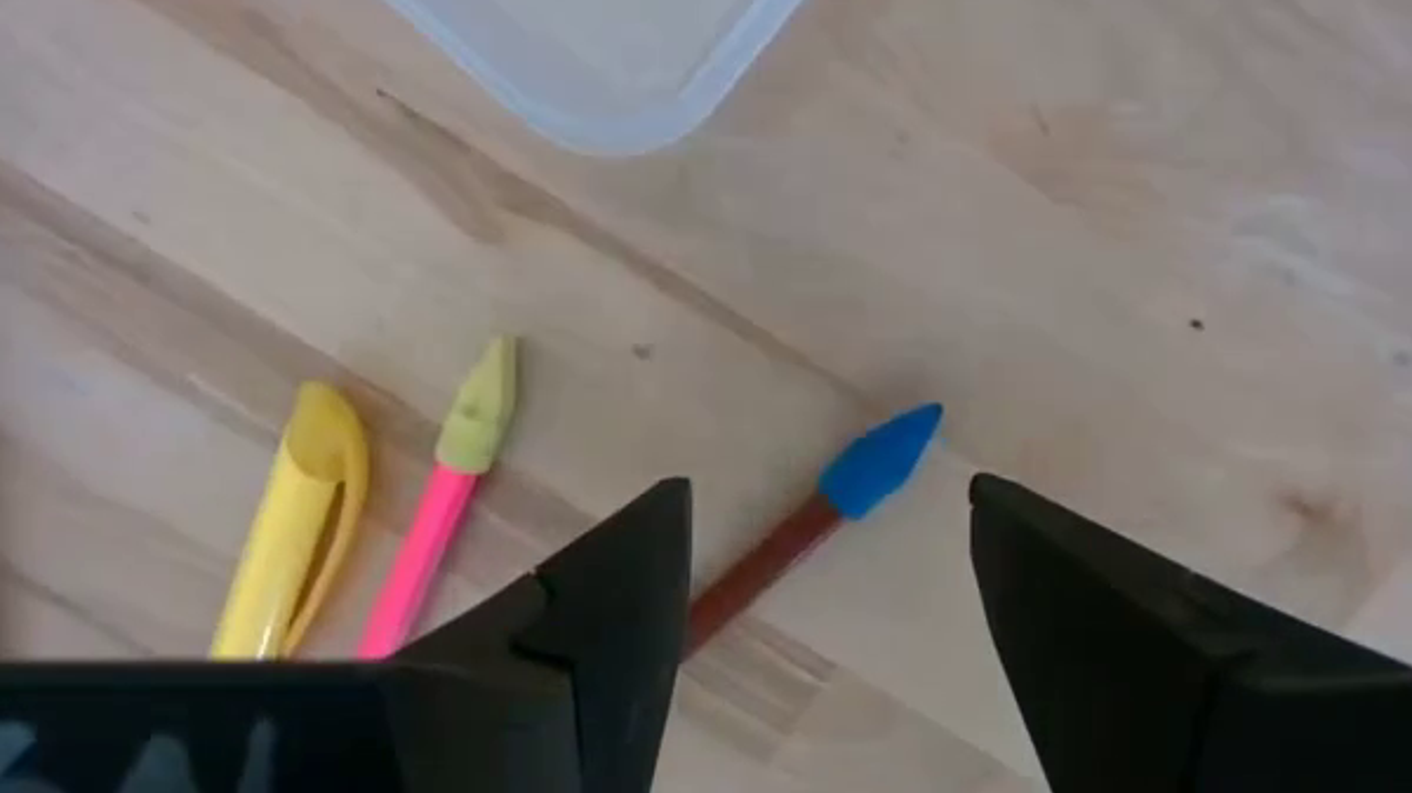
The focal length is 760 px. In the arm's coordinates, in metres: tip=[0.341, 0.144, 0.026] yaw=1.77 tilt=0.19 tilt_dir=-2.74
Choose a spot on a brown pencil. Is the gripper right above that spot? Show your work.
Brown pencil: at (789, 547)
Spot straight below the gripper: (820, 449)
Offset right in the picture ≈ -0.005 m
Offset up in the picture ≈ -0.018 m
Picture right, in the arm's axes = (cos(yaw), sin(yaw)) = (cos(1.77), sin(1.77)) = (-0.198, 0.980)
Picture up, in the arm's axes = (-sin(yaw), cos(yaw)) = (-0.980, -0.198)
Move = offset right * picture right + offset up * picture up = -0.005 * (-0.198, 0.980) + (-0.018) * (-0.980, -0.198) = (0.019, -0.001) m
Target = tip + move = (0.341, 0.144) + (0.019, -0.001) = (0.360, 0.143) m
Distance to move = sqrt(0.019^2 + (-0.001)^2) = 0.019 m
Lined up (within 0.02 m)? 0.019 < 0.02, so yes
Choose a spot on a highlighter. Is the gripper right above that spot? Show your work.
Highlighter: at (290, 525)
Spot straight below the gripper: (820, 449)
Offset right in the picture ≈ -0.092 m
Offset up in the picture ≈ -0.013 m
Picture right, in the arm's axes = (cos(yaw), sin(yaw)) = (cos(1.77), sin(1.77)) = (-0.198, 0.980)
Picture up, in the arm's axes = (-sin(yaw), cos(yaw)) = (-0.980, -0.198)
Move = offset right * picture right + offset up * picture up = -0.092 * (-0.198, 0.980) + (-0.013) * (-0.980, -0.198) = (0.031, -0.088) m
Target = tip + move = (0.341, 0.144) + (0.031, -0.088) = (0.372, 0.056) m
Distance to move = sqrt(0.031^2 + (-0.088)^2) = 0.093 m
Lined up (within 0.02 m)? 0.093 >= 0.02, so no
